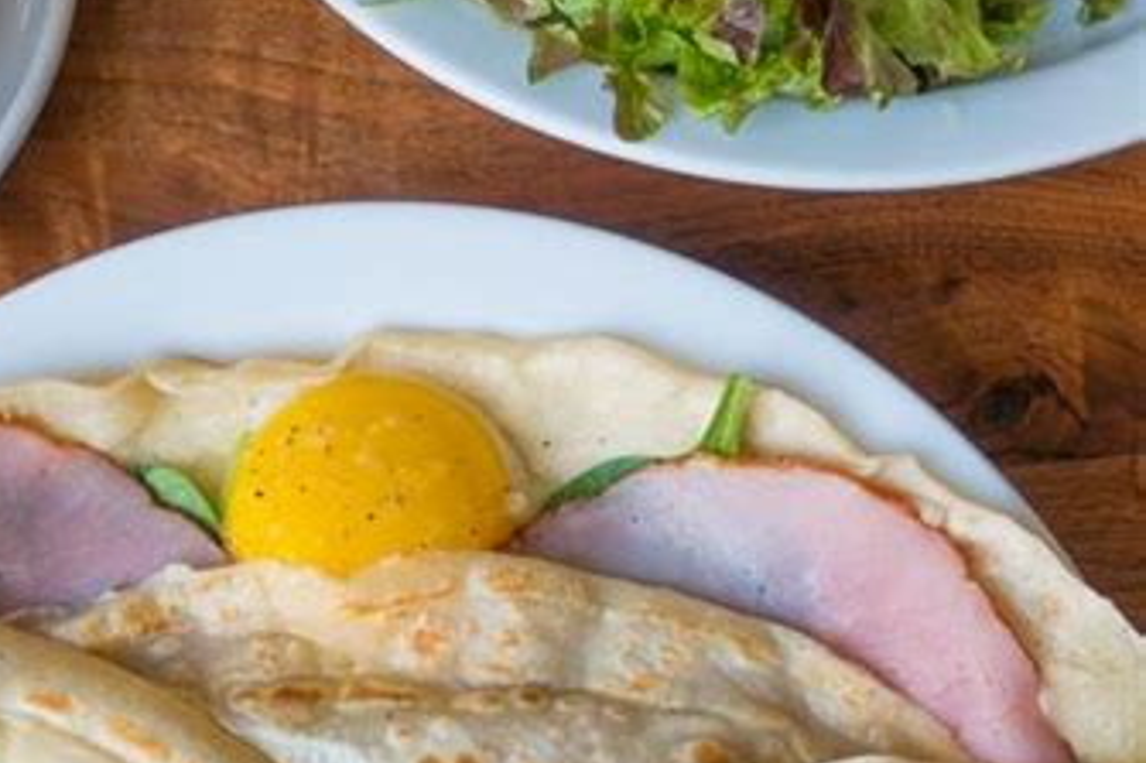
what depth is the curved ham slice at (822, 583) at 610 mm
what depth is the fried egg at 604 mm
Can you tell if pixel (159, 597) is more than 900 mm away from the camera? No
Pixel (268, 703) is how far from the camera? 597 mm
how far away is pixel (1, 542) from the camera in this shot 617 mm
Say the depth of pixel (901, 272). 654 mm
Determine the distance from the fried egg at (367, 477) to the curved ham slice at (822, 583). 75 mm
